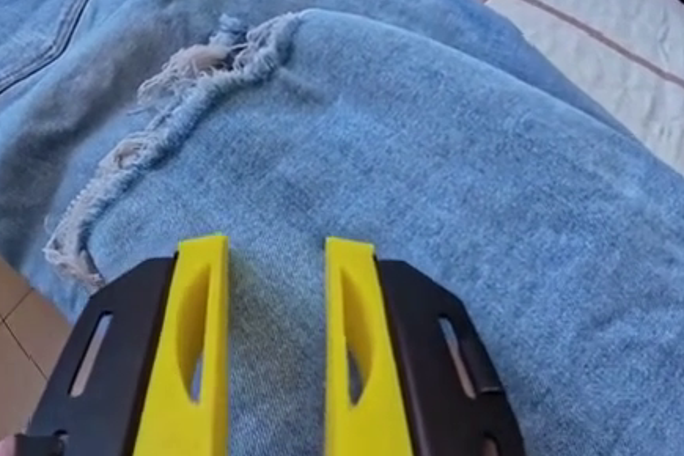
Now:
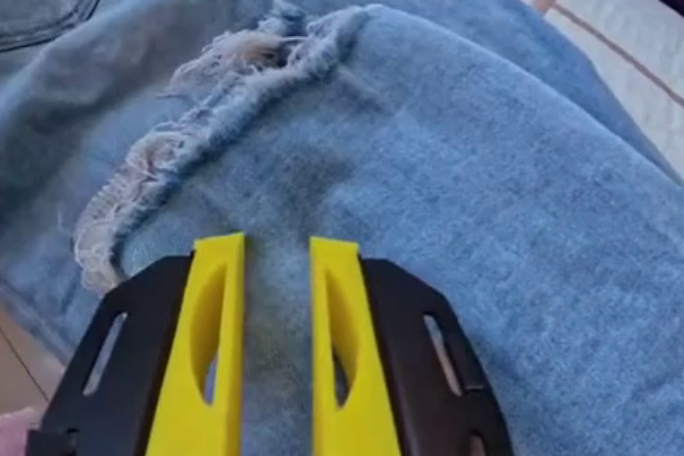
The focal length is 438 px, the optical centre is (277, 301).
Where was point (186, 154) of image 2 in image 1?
[148, 154]
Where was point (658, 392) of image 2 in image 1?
[607, 329]
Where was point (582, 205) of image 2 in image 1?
[507, 157]
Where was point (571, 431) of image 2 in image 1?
[515, 373]
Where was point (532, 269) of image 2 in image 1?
[464, 223]
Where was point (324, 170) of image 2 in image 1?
[266, 149]
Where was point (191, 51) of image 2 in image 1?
[152, 70]
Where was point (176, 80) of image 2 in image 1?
[142, 97]
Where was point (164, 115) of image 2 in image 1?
[133, 127]
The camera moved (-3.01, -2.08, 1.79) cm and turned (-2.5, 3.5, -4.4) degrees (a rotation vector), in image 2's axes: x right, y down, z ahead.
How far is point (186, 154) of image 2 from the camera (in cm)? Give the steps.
Match in image 1: (148, 154)
Lens distortion: too large to triangulate
Estimated depth ≈ 17.3 cm
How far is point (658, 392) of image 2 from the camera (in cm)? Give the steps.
Match in image 1: (607, 329)
Lens distortion: too large to triangulate
Estimated depth ≈ 12.5 cm
